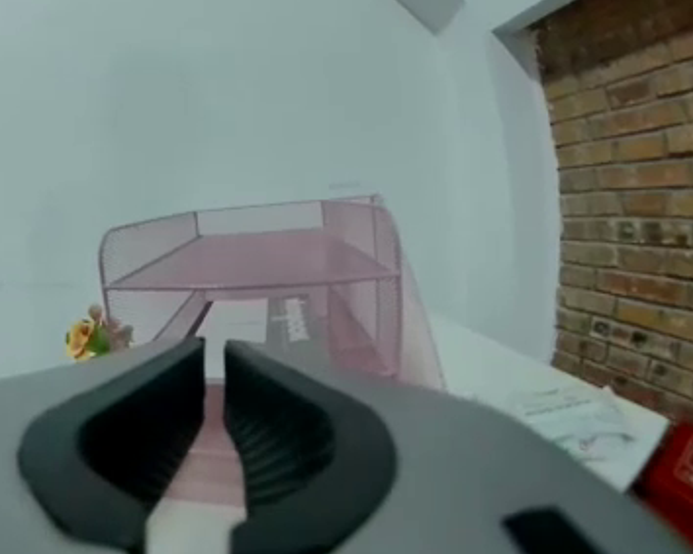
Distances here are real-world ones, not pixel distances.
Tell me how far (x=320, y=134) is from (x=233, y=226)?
0.30 meters

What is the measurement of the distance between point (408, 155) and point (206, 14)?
575mm

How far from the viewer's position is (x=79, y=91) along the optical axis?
1.136 ft

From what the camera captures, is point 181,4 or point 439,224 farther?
point 439,224

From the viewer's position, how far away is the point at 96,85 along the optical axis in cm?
36.1

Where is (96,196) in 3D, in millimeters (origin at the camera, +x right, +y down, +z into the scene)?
(-481, -139, 425)

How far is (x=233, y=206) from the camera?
0.55 meters

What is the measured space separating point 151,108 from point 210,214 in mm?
275

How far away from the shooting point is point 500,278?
0.75 meters

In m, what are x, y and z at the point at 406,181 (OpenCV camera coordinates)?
(0.150, -0.220, 0.713)

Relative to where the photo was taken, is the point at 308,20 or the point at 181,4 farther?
the point at 308,20

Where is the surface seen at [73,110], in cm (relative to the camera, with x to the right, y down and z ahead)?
(-52.9, -31.9, 35.3)

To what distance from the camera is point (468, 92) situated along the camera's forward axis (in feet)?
2.18

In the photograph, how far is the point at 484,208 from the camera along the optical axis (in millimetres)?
736

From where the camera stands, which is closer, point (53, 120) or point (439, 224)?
point (53, 120)

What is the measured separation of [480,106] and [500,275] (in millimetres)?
391

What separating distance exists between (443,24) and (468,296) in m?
0.70

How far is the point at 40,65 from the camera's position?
28.2 cm

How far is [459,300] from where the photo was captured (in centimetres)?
85.2

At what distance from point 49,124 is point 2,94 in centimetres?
16.1

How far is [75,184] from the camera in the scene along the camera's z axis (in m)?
0.40
